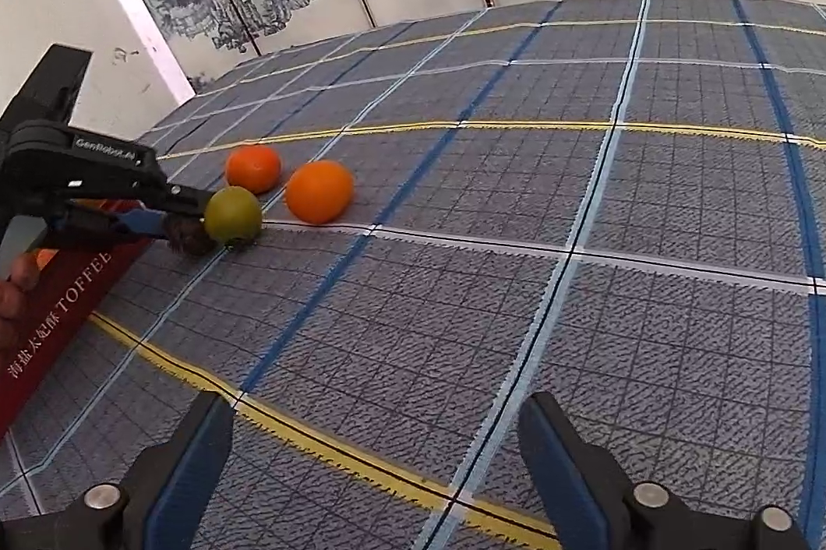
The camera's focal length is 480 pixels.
**Question:** Between the fruits located at (234, 215) and the tin located at (66, 308), how far is it?
**Answer:** The estimated distance from the fruits to the tin is 6 in.

**Question:** If I'm looking through this camera, how far away is the tin?
**Answer:** From where the picture was taken, the tin is about 12 in away.

